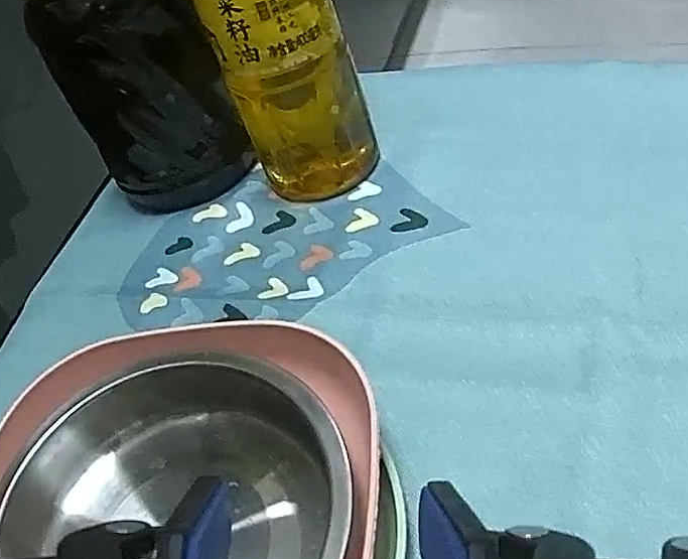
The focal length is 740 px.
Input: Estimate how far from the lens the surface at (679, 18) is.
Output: 125.4 cm
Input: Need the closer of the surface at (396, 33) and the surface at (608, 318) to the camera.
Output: The surface at (608, 318)
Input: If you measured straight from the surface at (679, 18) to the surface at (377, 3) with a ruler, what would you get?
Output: 57.7 cm
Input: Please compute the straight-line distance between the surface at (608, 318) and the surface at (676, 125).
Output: 11.3 cm
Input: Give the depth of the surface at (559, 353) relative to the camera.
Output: 24.0 cm
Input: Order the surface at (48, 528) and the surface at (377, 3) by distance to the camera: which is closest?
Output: The surface at (48, 528)
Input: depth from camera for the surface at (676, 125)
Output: 30.0 cm
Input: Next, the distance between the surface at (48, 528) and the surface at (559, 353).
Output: 16.6 cm
